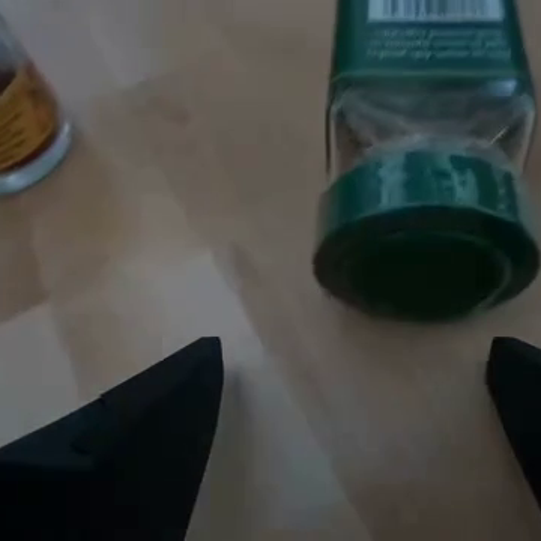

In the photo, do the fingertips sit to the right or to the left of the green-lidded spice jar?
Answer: left
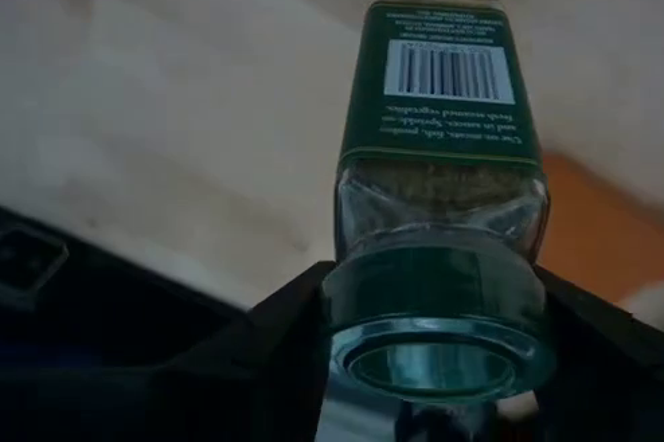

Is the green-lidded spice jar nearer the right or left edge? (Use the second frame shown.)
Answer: right
